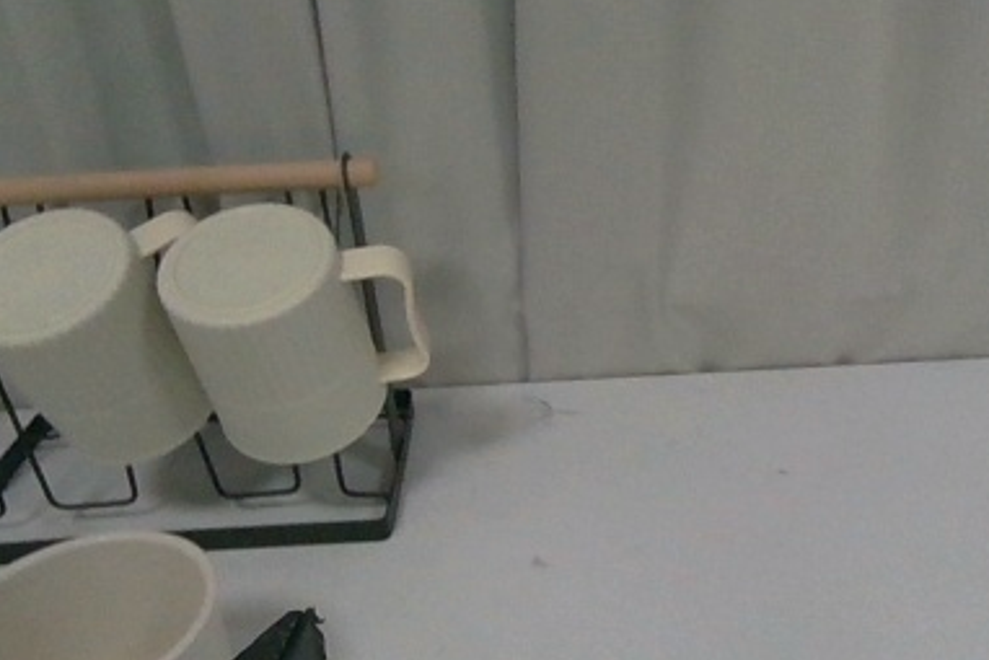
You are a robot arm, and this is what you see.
Operator: Is the gripper going to be short of the small white cup near <91, 632> even after moving 53 cm in the direction it points?
Robot: Nope
Operator: How should I move — left/right, up/down — so the gripper aims at the small white cup near <91, 632>? I need it in cm. Reply in plain English.
Robot: Translate 21.1 cm left and 21.2 cm down.
